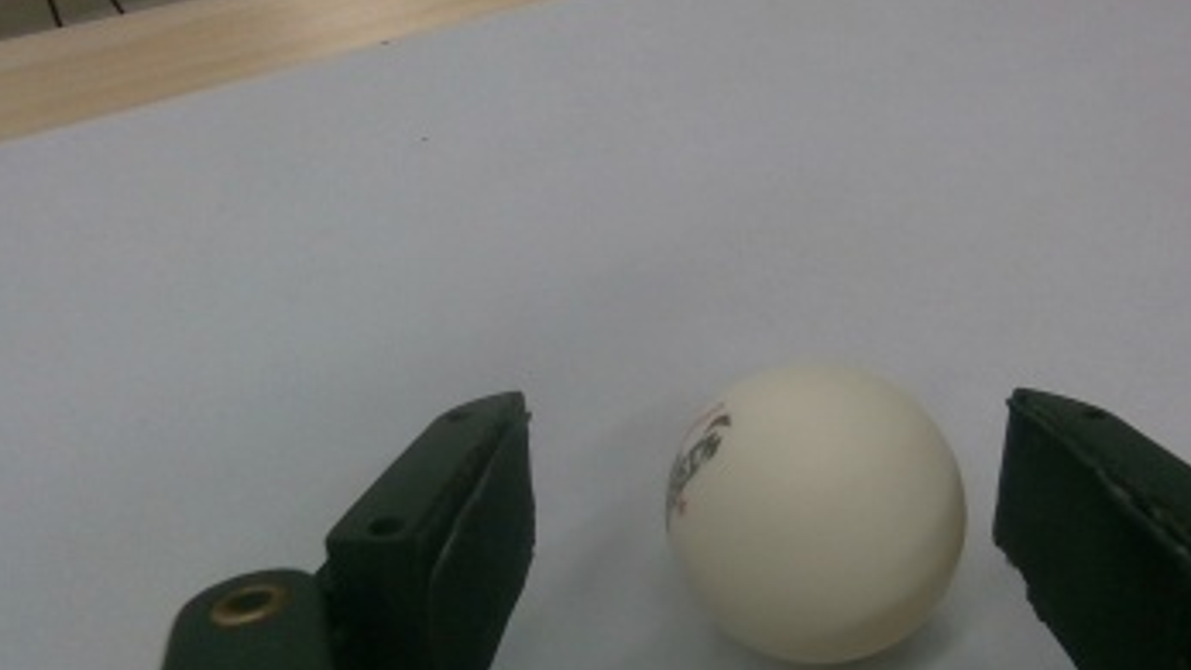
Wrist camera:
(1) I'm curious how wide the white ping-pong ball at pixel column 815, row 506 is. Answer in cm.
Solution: roughly 3.1 centimetres
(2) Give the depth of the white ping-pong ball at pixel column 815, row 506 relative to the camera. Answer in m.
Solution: roughly 0.074 metres
